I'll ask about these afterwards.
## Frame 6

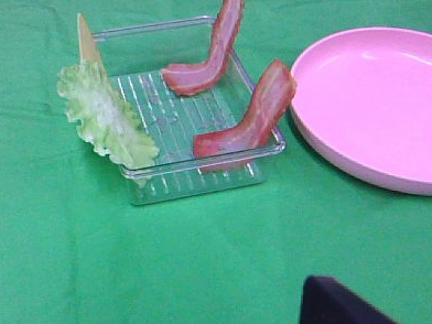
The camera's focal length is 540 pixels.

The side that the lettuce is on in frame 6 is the left.
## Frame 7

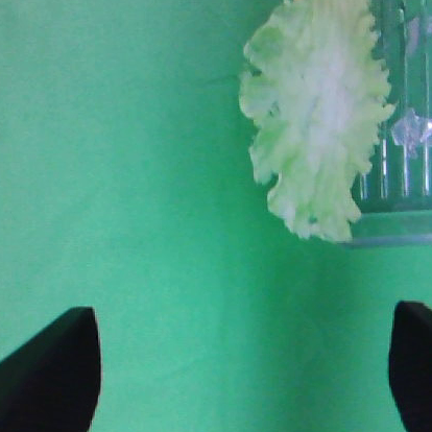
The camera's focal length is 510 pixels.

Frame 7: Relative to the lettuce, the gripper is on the left.
